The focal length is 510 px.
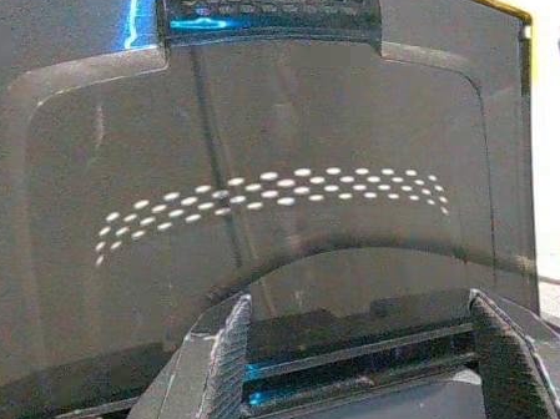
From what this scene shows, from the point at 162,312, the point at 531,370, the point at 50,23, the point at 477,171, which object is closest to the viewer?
the point at 531,370

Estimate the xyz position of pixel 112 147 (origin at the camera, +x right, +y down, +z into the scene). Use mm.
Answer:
(-106, -39, 328)

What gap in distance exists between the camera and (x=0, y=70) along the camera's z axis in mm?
305

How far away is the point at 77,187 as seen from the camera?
324mm

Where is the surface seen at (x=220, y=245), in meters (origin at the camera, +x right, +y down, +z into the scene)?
(-0.043, 0.025, 0.361)

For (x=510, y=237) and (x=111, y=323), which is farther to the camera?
(x=510, y=237)

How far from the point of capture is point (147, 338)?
0.350m

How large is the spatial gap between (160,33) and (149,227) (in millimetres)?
124

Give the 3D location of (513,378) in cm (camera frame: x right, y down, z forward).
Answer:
(4.0, 2.9, 8.3)

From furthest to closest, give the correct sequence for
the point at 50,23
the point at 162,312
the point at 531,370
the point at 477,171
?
the point at 477,171
the point at 162,312
the point at 50,23
the point at 531,370

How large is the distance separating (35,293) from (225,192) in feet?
0.451

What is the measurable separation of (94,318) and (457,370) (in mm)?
280

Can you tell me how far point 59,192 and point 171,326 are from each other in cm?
11.6

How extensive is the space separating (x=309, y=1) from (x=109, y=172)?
0.571ft

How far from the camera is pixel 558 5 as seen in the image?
2.086 ft

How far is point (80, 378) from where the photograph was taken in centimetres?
33.4

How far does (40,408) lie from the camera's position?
0.324 meters

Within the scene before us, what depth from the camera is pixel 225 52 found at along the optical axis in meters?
0.338

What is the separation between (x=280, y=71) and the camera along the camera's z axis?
351mm

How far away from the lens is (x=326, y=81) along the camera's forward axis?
1.187 feet

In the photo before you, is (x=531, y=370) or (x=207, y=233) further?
(x=207, y=233)

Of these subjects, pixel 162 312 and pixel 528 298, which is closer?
pixel 162 312

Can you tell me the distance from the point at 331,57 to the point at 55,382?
28.6 centimetres
